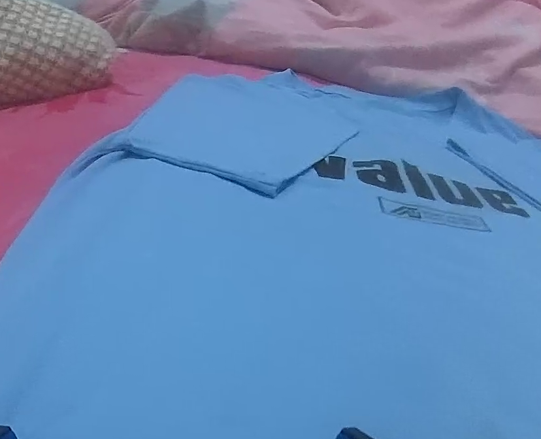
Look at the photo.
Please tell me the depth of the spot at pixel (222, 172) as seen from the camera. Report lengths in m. 0.306
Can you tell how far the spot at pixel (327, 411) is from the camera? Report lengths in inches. 6.3
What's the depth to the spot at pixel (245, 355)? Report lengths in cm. 17.7
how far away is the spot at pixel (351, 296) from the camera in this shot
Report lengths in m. 0.220
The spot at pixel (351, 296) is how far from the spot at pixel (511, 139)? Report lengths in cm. 38.6
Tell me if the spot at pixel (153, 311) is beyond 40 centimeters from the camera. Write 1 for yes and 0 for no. 0
